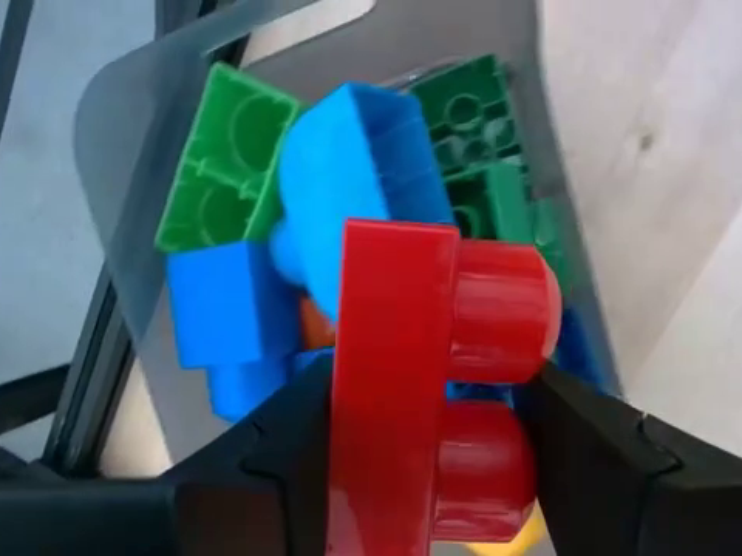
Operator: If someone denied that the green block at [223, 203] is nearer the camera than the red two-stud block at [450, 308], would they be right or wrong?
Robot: right
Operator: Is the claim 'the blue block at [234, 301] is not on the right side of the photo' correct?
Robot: yes
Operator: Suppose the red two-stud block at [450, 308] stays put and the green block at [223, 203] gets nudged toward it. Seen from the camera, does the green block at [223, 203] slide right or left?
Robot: right
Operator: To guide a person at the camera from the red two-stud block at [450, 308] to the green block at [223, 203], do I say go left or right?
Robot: left
